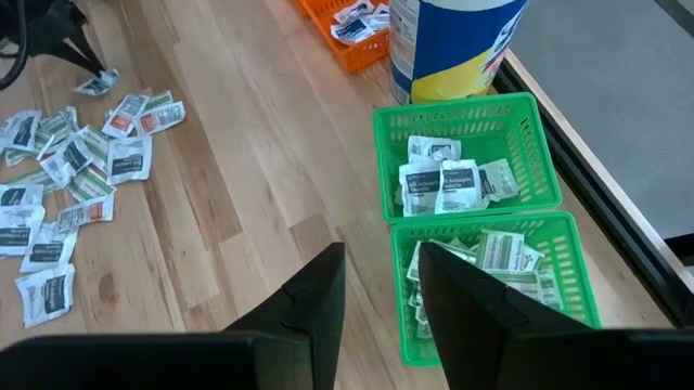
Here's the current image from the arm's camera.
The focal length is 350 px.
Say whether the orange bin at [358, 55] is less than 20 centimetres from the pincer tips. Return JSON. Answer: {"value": false}
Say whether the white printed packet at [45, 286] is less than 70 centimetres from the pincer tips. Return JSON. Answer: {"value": true}
